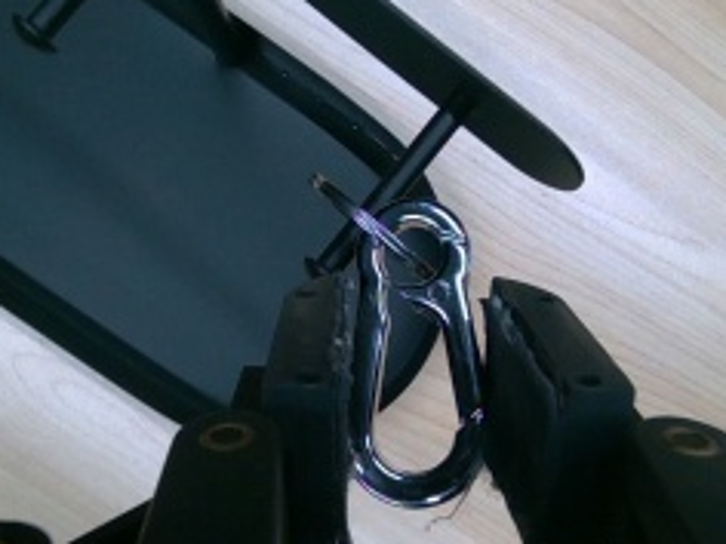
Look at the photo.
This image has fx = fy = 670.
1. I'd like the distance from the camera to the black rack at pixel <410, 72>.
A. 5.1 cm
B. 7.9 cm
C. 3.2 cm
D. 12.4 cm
D.
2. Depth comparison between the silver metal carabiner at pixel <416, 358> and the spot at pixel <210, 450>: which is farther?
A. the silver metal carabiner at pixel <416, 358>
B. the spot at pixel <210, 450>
A.
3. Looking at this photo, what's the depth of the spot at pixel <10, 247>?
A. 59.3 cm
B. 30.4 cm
B.
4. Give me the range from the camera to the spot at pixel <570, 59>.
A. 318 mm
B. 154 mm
A.
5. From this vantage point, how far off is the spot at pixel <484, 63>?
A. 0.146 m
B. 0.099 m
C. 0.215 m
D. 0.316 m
D.
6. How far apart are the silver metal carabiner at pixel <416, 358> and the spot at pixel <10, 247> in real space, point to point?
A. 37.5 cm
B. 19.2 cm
B.
